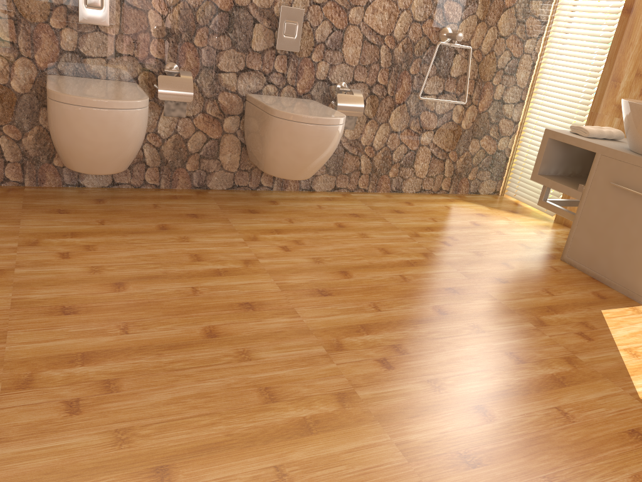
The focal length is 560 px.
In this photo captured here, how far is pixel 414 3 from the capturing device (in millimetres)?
2913

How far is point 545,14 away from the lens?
10.8 feet

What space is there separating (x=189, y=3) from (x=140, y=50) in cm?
30

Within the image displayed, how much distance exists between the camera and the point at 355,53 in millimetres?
2890

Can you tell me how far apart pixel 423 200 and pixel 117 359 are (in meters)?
2.26

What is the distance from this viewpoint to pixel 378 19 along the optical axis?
9.42 ft

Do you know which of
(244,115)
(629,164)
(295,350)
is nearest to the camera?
(295,350)

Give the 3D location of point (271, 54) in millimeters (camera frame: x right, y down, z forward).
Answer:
(-241, -908, 2717)

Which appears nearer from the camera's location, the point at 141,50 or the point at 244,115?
the point at 141,50

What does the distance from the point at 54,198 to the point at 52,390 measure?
138 cm

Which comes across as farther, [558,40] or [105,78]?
[558,40]

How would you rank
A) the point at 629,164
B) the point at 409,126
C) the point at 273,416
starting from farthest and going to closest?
the point at 409,126
the point at 629,164
the point at 273,416

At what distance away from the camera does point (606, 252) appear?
8.13 feet

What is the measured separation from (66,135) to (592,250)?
7.50 feet

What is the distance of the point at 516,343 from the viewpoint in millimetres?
1857

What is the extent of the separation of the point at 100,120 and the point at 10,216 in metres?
0.56

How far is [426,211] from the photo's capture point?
3.12 m

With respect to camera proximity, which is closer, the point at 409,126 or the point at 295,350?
the point at 295,350

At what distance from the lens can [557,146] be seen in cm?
280

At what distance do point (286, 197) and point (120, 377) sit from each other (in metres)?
1.71

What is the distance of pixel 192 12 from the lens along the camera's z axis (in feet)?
8.19

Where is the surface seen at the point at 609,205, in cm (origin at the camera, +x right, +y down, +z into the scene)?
(128, -16, 246)

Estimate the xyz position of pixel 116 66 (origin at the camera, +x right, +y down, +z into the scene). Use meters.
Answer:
(-0.90, -0.77, 2.46)
